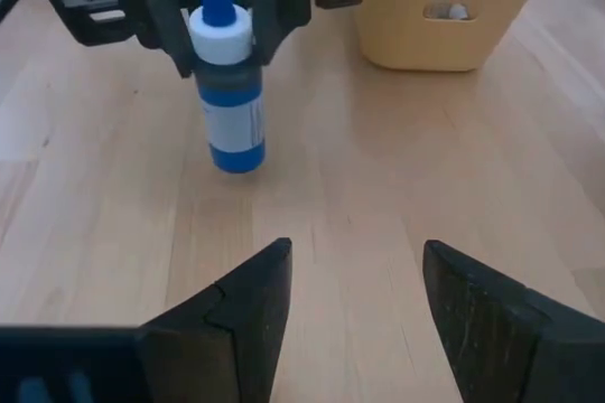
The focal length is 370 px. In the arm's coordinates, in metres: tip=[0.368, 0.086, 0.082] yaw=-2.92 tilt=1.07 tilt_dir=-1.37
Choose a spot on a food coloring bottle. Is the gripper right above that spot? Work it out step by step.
Food coloring bottle: at (231, 100)
Spot straight below the gripper: (338, 358)
Offset right in the picture ≈ -0.058 m
Offset up in the picture ≈ 0.105 m
Picture right, in the arm's axes = (cos(yaw), sin(yaw)) = (cos(-2.92), sin(-2.92)) = (-0.976, -0.220)
Picture up, in the arm's axes = (-sin(yaw), cos(yaw)) = (0.220, -0.976)
Move = offset right * picture right + offset up * picture up = -0.058 * (-0.976, -0.220) + 0.105 * (0.220, -0.976) = (0.080, -0.090) m
New position = tip + move = (0.368, 0.086) + (0.080, -0.090) = (0.448, -0.004) m
Length of the move = sqrt(0.080^2 + (-0.090)^2) = 0.120 m
Lined up (within 0.02 m)? 0.120 >= 0.02, so no
